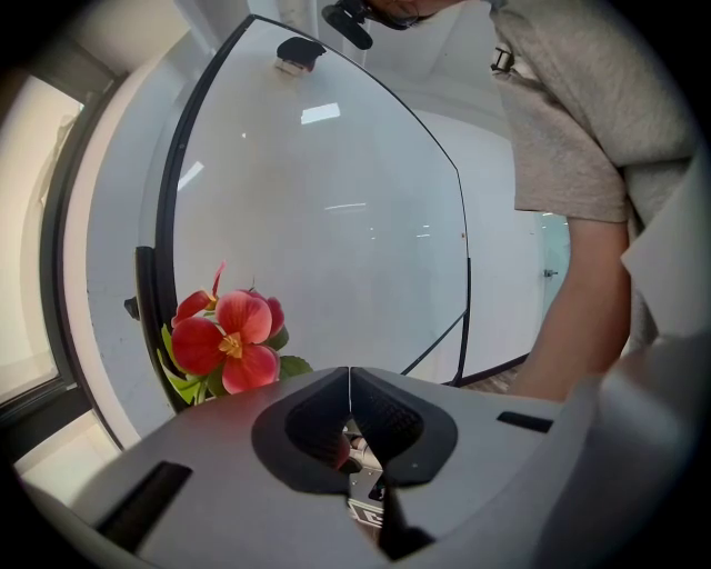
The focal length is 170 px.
Query: So how far away from us is the surface at <409, 147> in this picture? Write numbers in words.
Result: Forty-four centimetres
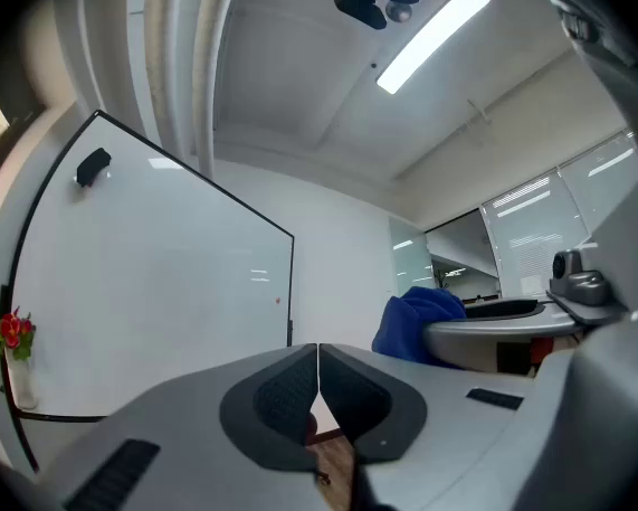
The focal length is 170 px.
Query: So how far away from us is the surface at <184, 337> in this picture? Write numbers in words.
Result: Forty-eight centimetres
